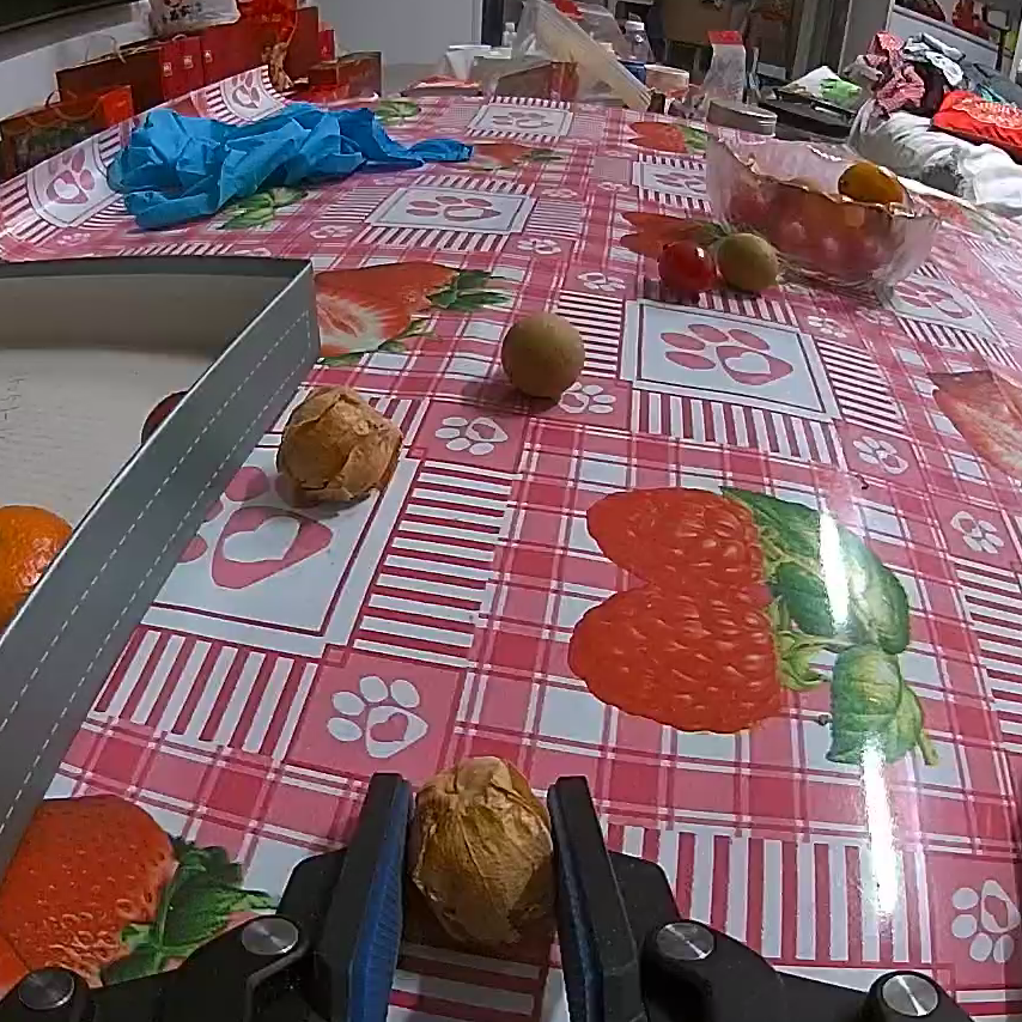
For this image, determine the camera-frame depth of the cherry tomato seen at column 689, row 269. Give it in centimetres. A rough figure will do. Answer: 27cm.
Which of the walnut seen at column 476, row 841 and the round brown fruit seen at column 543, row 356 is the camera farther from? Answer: The round brown fruit.
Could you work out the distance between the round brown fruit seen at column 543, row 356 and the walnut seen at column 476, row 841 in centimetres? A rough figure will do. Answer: 15cm.
